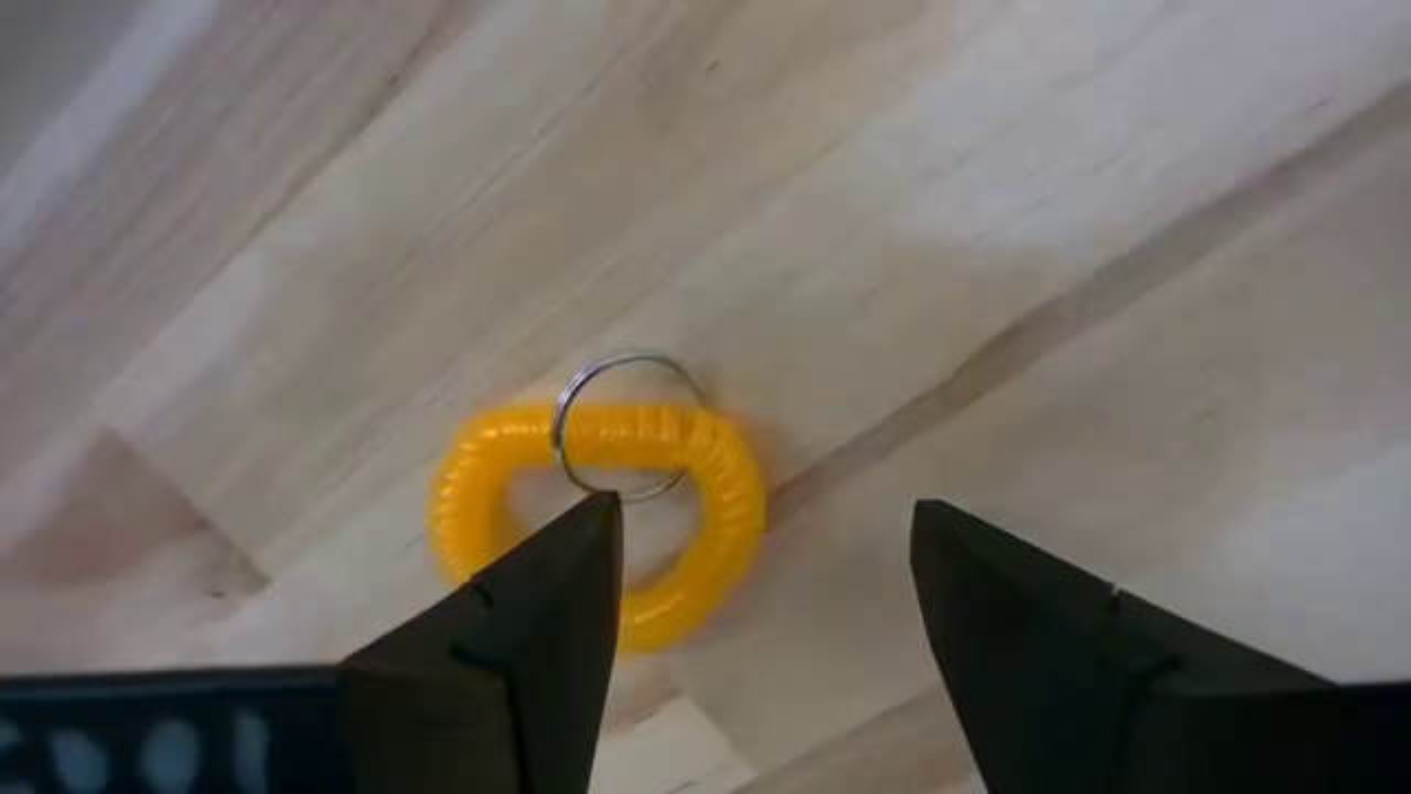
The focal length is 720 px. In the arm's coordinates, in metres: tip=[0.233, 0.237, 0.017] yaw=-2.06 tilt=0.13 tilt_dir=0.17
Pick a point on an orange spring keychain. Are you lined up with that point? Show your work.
Orange spring keychain: pixel (684, 440)
Going straight down, the gripper lands at: (777, 463)
Error right in the picture ≈ -0.017 m
Error up in the picture ≈ 0.008 m
Picture right, in the arm's axes = (cos(yaw), sin(yaw)) = (cos(-2.06), sin(-2.06)) = (-0.470, -0.883)
Picture up, in the arm's axes = (-sin(yaw), cos(yaw)) = (0.883, -0.470)
Move = error right · picture right + error up · picture up = -0.017 · (-0.470, -0.883) + 0.008 · (0.883, -0.470) = (0.015, 0.011) m
New position = tip + move = (0.233, 0.237) + (0.015, 0.011) = (0.248, 0.248) m
Length of the move = √(0.015² + 0.011²) = 0.019 m
Lined up (within 0.02 m)? 0.019 < 0.02, so yes
